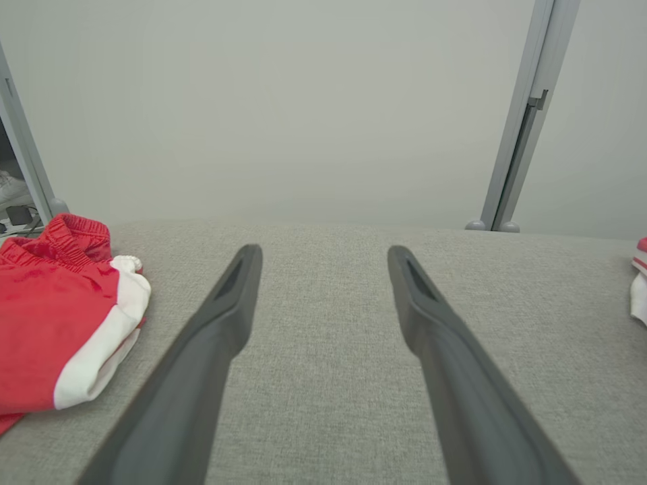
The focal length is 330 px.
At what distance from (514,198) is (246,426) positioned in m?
0.667

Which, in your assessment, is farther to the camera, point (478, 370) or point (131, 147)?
point (131, 147)

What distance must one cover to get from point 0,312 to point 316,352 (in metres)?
0.222

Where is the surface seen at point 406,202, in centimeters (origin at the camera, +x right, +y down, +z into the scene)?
(17.5, -8.3, 69.0)

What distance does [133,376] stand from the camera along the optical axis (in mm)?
222

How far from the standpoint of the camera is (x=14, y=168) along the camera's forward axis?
1288 mm

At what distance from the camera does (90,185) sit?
76.6 centimetres

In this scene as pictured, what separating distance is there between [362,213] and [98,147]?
590 mm

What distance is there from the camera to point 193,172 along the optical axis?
0.716 metres

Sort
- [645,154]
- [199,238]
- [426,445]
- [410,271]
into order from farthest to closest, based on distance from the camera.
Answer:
[645,154]
[199,238]
[426,445]
[410,271]

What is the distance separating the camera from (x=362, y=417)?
194 mm

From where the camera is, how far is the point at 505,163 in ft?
2.059

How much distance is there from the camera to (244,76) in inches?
23.76

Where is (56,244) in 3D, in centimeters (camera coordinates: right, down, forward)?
(-24.4, 0.2, 30.3)

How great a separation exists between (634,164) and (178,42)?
0.884 meters

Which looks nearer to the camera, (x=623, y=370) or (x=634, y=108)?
(x=623, y=370)

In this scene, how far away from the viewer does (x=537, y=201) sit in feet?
2.156

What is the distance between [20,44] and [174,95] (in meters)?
0.318

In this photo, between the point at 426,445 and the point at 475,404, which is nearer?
the point at 475,404

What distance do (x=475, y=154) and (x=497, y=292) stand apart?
0.421m

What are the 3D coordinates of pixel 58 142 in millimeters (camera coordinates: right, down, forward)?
(-580, -220, 719)

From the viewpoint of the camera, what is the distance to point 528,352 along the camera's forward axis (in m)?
0.229

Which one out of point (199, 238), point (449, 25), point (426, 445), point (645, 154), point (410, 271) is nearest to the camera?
point (410, 271)
